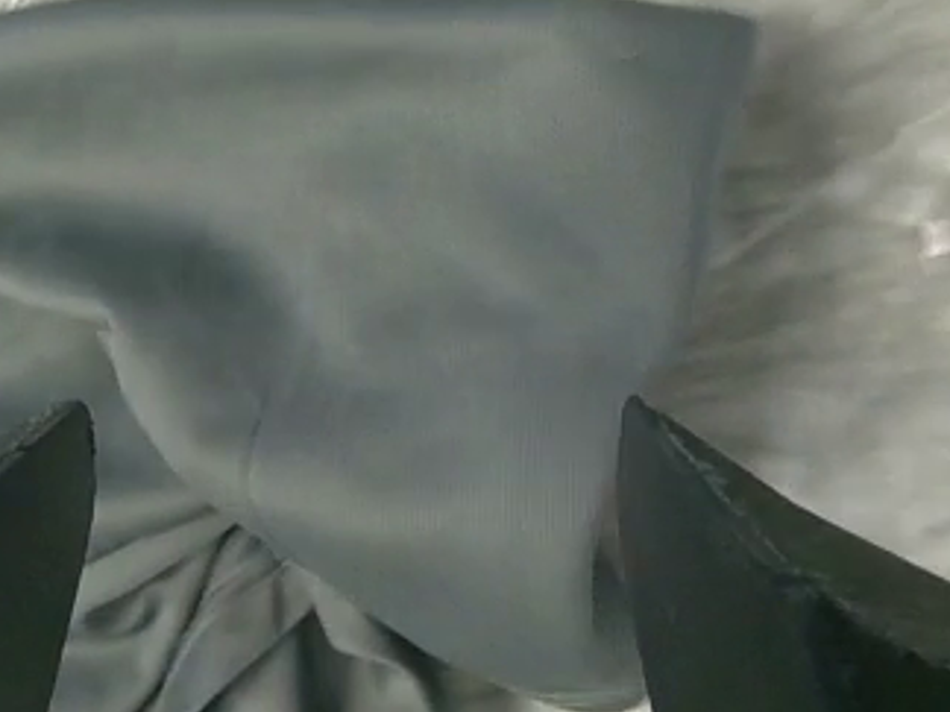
The axial distance from the jaws to the grey t-shirt at (312,268) is 0.094 m.
The lateral shift required before the jaws line up with the grey t-shirt at (312,268) is 0.014 m left.
